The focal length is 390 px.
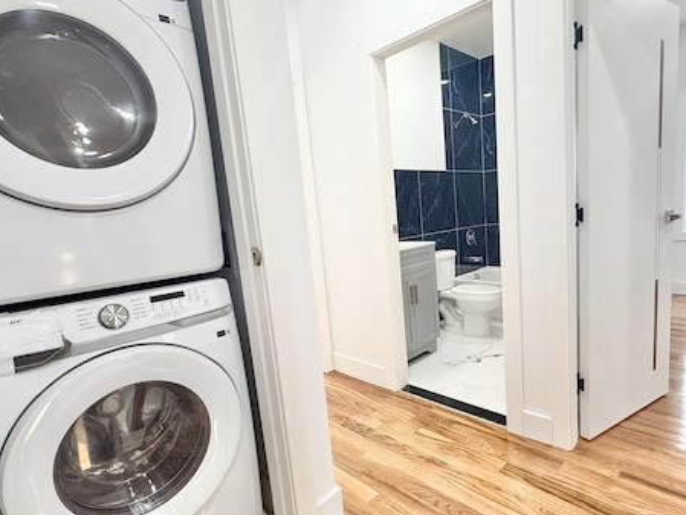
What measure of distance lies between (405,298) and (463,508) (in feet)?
4.64

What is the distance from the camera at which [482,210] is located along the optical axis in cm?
387

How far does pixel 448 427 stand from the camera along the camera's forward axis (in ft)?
6.13

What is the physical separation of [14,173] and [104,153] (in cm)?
19

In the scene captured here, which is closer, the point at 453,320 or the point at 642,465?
the point at 642,465

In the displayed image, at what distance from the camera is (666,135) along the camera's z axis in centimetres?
175

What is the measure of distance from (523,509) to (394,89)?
114 inches

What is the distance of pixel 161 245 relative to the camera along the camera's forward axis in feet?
3.71

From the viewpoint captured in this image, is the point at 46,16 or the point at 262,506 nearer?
the point at 46,16

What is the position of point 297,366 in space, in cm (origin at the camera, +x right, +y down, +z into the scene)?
(-13, 34, 123)

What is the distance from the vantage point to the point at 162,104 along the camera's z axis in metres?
1.12

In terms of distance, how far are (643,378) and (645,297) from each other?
41 centimetres

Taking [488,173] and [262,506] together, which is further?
[488,173]

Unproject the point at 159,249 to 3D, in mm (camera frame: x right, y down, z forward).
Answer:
(-489, -18, 1130)

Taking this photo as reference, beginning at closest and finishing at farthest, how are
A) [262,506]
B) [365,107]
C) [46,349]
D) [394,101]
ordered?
[46,349]
[262,506]
[365,107]
[394,101]

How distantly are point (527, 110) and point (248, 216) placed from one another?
1.16 meters

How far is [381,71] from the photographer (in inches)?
83.8

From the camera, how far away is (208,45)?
116 centimetres

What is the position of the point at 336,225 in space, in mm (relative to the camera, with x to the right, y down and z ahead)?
(-21, -201, 2518)

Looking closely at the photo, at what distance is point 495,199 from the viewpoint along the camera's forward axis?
397 centimetres

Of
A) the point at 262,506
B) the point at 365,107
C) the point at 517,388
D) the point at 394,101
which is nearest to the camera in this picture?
the point at 262,506

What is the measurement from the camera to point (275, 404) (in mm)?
1216

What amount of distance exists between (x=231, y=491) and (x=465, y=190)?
321 cm
